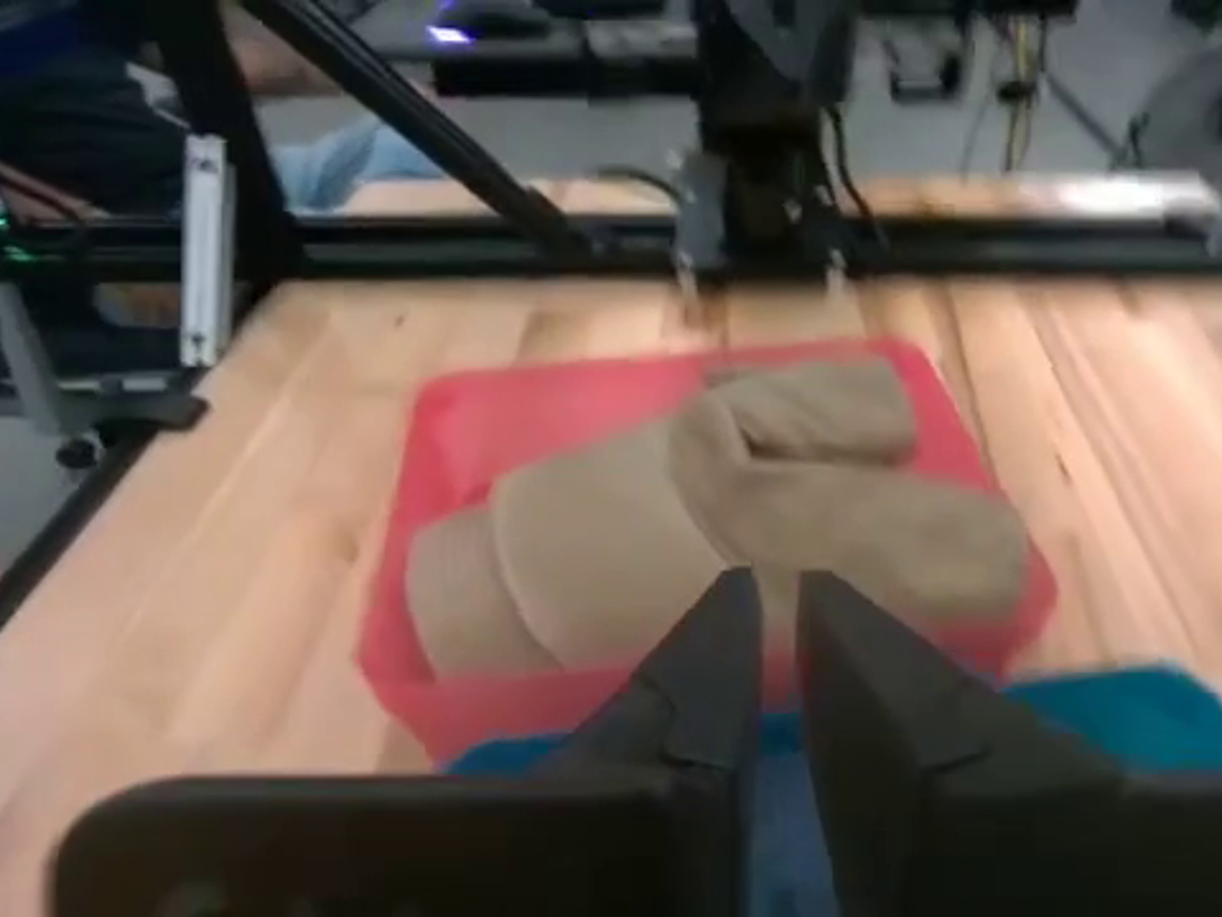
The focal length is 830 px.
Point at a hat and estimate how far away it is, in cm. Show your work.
Position in the image: (553, 576)
Edges: (413, 547), (956, 484)
Apparent size = √((956 - 413)² + (547 - 484)²) = 547 px
Actual size ≈ 22.2 cm
Distance from the camera = focal length × actual size / apparent size = 830 × 22.2 / 547 = 33.7 cm
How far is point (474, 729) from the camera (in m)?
0.282
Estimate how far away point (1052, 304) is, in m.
0.582
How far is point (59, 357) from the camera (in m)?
1.351
